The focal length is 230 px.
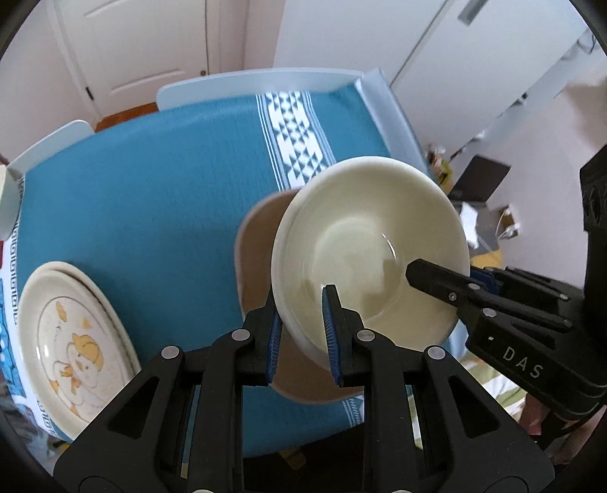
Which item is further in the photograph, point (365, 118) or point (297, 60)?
point (297, 60)

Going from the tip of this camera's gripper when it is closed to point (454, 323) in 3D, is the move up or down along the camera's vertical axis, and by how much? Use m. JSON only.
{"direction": "down", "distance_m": 0.021}

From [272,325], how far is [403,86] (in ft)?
1.95

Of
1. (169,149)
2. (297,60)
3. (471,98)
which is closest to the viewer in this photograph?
(169,149)

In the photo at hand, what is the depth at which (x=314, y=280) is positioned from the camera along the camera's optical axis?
0.489 feet

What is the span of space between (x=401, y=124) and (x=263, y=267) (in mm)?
215

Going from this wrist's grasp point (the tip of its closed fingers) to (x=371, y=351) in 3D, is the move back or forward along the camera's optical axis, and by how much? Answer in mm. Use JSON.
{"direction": "back", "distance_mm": 62}

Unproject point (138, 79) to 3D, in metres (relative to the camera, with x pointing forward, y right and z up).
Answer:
(0.771, -0.854, 0.801)

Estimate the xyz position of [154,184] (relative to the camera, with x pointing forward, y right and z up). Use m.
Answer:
(0.197, -0.150, 0.050)

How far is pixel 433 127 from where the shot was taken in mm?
639

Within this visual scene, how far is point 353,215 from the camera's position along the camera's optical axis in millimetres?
155

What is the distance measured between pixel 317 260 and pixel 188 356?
0.10 metres

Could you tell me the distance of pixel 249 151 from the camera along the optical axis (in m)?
0.23

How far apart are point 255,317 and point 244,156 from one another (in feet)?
0.60

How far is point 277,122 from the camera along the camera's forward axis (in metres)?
0.24

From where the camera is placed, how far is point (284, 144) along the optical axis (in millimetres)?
240

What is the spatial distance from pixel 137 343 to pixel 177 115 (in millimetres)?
247

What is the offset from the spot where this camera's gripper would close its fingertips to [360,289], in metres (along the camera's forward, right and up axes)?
(0.026, 0.039, -0.004)

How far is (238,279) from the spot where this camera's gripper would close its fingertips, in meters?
0.04

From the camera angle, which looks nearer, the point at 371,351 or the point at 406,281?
the point at 371,351

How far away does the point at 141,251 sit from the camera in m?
0.18

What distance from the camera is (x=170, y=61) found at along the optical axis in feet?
2.52

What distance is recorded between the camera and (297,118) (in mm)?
252

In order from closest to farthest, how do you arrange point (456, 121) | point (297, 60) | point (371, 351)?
point (371, 351) < point (297, 60) < point (456, 121)

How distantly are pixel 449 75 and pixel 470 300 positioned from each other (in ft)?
1.93

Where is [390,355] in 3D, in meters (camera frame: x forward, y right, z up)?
(0.066, 0.028, -0.040)

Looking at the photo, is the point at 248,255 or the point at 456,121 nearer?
the point at 248,255
